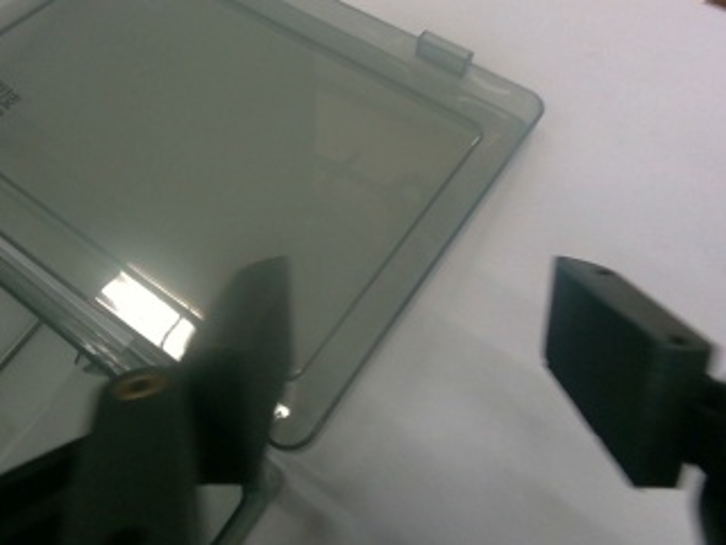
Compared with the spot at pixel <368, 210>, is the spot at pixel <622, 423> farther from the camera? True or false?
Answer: False.
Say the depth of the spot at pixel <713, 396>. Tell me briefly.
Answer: Around 6.8 centimetres.
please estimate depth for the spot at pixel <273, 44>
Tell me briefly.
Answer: About 19.1 centimetres.
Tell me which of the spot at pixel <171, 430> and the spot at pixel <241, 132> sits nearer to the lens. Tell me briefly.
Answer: The spot at pixel <171, 430>.
